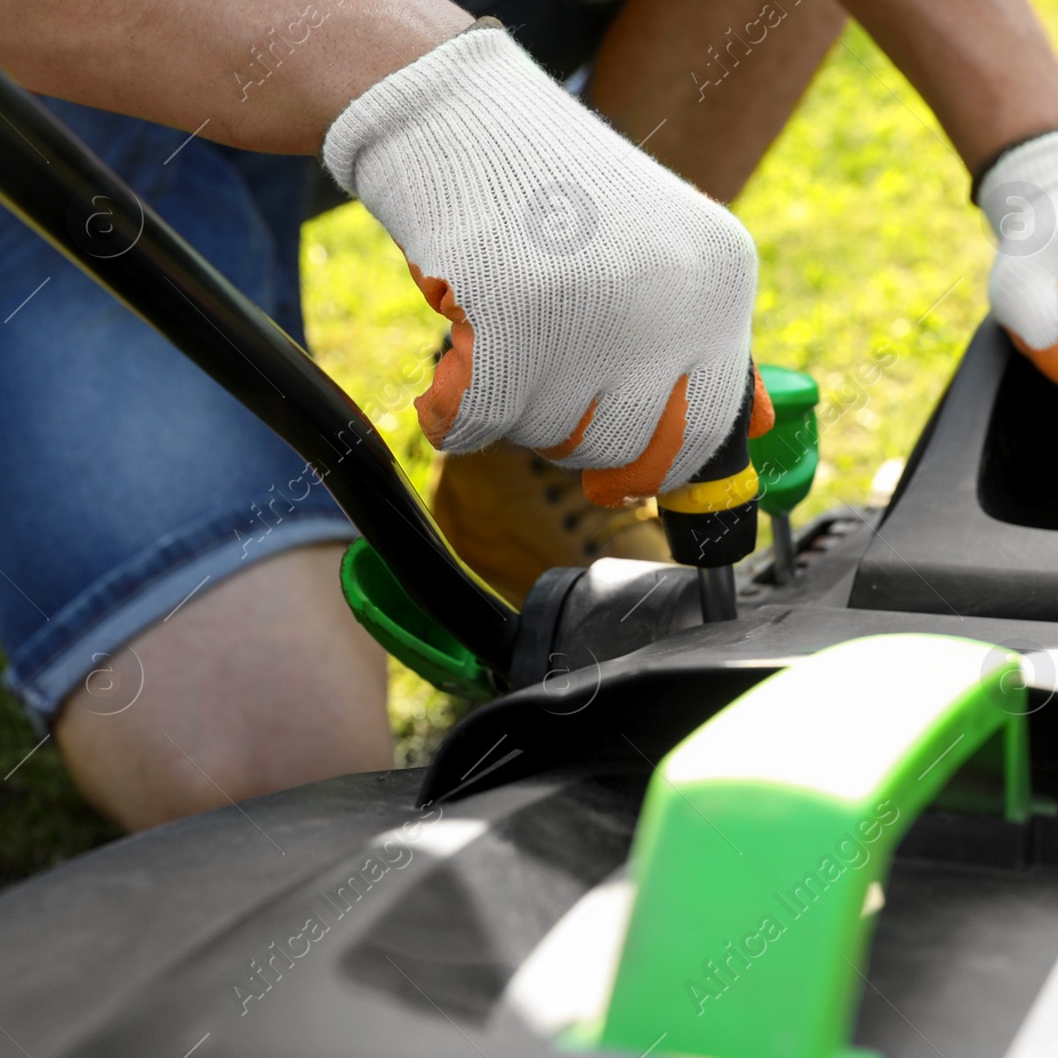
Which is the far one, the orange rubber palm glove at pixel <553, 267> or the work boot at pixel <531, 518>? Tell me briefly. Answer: The work boot is farther.
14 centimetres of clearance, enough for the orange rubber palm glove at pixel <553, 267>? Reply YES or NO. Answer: YES.
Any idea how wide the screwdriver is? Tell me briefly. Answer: I'd put it at 3.2 centimetres.
